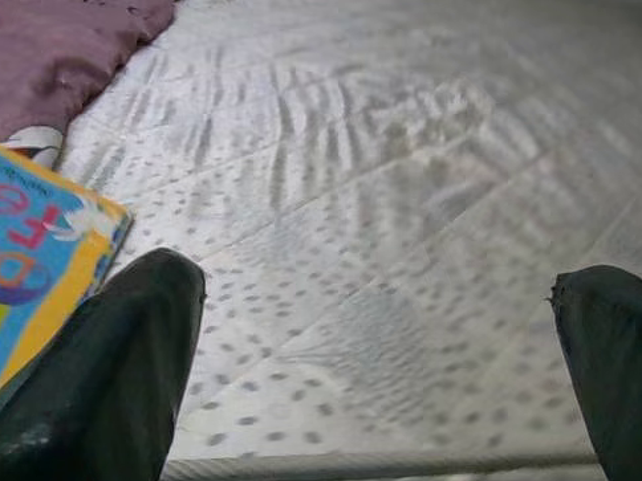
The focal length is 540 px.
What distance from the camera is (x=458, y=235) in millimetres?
421

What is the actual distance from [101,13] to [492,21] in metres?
0.728

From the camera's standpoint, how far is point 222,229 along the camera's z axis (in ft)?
1.303

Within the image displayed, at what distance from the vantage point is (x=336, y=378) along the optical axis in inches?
11.47

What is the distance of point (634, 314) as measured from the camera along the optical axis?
0.076m

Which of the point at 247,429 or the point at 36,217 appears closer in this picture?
the point at 247,429

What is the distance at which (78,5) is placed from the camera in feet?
2.386

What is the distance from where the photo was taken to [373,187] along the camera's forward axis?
46.9 centimetres

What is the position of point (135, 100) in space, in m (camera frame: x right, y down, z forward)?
(-0.189, -0.144, 0.565)

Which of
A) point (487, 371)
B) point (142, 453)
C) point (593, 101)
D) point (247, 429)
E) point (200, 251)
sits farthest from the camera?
point (593, 101)

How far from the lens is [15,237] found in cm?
30.5

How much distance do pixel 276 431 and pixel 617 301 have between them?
0.689ft

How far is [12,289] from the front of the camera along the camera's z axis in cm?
28.1

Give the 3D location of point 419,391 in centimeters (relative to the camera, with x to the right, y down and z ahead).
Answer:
(5.4, 8.2, 28.9)

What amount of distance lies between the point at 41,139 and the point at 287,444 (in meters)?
0.318

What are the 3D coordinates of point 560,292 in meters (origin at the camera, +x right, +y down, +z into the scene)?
(0.045, 0.010, 0.100)

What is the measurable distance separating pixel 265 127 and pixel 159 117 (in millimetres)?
104

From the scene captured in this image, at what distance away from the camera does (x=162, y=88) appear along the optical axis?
601mm

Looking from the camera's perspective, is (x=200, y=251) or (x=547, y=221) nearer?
(x=200, y=251)

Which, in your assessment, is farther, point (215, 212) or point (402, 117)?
point (402, 117)

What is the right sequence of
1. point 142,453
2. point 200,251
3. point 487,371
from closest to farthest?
point 142,453 → point 487,371 → point 200,251

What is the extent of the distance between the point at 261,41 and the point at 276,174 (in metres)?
0.384

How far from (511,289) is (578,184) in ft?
0.683
